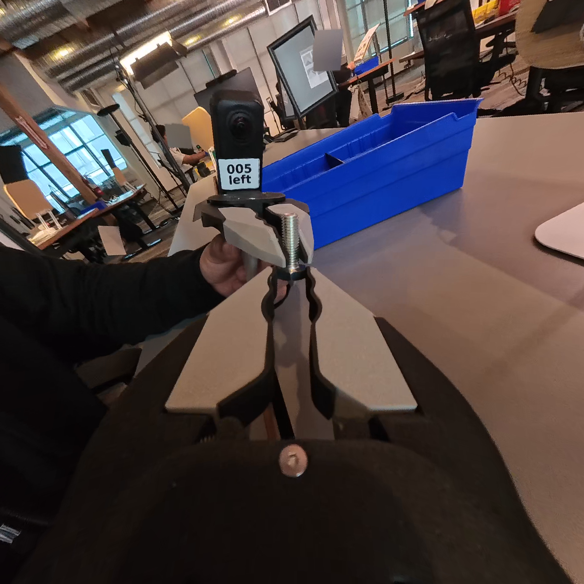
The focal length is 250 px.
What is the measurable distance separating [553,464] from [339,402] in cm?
14.6

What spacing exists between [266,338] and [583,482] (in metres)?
0.170

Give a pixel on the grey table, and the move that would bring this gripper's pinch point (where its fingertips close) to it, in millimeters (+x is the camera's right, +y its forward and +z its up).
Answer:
[442, 300], offset (137, 70, -23)

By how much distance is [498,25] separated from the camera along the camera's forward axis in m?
1.691

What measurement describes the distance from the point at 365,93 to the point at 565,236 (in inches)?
239.12

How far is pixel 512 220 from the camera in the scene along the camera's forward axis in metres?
0.264

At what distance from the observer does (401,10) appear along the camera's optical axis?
4.971 m

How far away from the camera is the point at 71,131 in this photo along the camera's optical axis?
4.910m

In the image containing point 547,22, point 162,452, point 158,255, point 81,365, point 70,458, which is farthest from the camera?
point 158,255

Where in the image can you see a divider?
(335,159)

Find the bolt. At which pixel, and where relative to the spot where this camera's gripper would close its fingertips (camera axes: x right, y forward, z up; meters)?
(292, 240), offset (0.001, -0.015, 0.014)

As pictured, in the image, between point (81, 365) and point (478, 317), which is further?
point (81, 365)

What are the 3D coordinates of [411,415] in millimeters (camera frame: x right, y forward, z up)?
(30, 63, -31)

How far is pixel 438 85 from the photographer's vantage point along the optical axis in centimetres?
226.7

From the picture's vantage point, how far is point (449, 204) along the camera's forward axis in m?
0.331

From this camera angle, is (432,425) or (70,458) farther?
(70,458)

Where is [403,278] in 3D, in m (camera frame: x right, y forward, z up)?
(0.120, 0.262, 0.015)

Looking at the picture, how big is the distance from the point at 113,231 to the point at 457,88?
437.8cm

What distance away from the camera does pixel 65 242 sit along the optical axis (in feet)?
6.392

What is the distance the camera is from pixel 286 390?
0.707 ft
